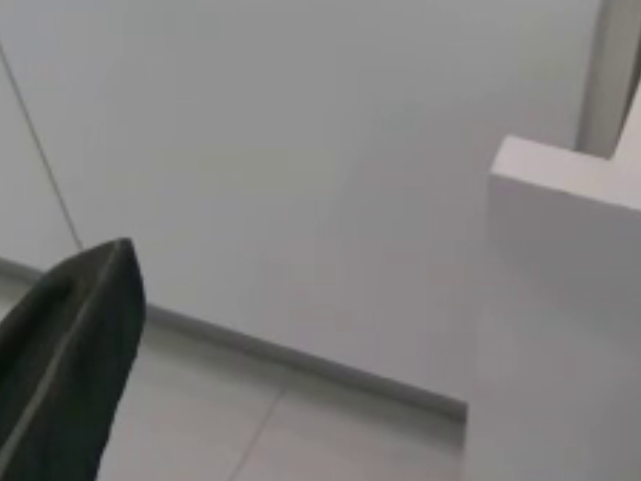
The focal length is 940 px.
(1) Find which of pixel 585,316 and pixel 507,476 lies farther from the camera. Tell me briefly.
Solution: Pixel 507,476 is deeper.
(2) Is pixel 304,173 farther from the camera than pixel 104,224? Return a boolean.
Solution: false
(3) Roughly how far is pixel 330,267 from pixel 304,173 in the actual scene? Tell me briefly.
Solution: I'd say 7 centimetres.
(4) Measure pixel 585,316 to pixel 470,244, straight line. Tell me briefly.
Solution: Around 26 centimetres, point to point.
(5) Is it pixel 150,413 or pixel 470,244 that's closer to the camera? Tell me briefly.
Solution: Pixel 470,244 is the nearer one.
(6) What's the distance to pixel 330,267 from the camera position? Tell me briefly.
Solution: Roughly 56 centimetres.
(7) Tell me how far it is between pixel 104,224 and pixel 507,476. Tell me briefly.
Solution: approx 39 centimetres
